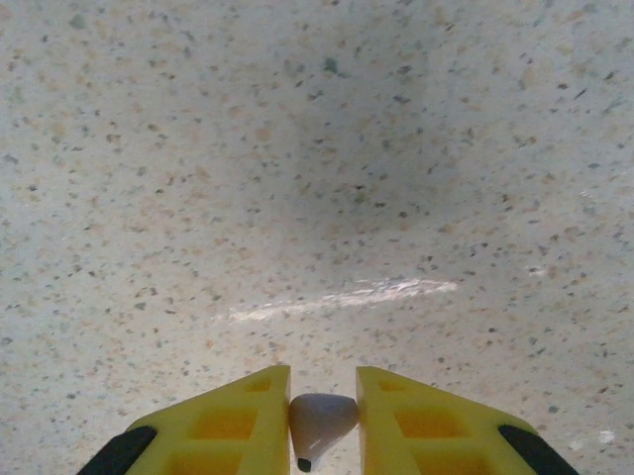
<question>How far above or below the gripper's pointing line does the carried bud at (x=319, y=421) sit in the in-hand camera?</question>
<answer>Down 5 mm.</answer>
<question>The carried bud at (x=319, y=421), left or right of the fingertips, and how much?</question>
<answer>Left 1 mm.</answer>
